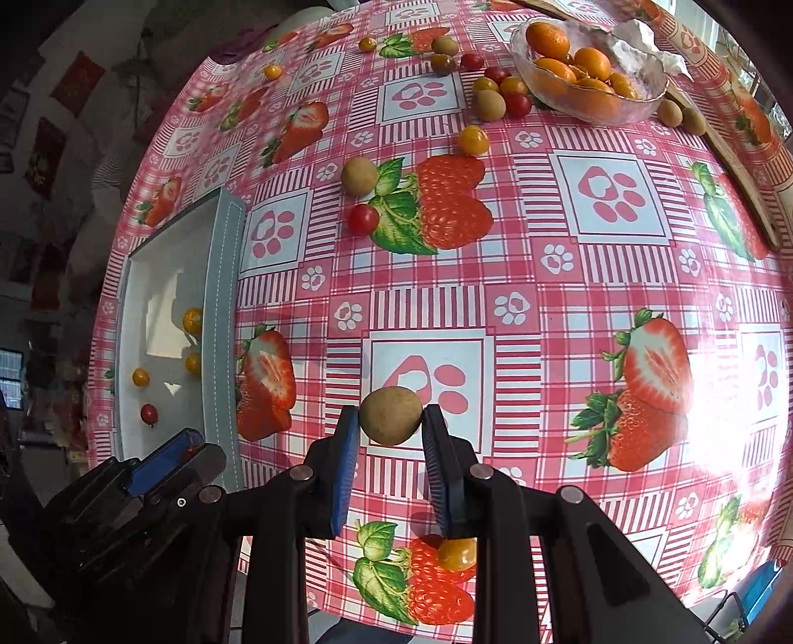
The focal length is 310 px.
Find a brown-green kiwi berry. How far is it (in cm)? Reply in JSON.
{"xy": [391, 415], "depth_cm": 11.1}
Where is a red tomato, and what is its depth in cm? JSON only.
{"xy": [363, 219], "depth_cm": 17.7}
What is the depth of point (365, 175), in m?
0.18
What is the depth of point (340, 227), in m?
0.20
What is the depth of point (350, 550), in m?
0.17
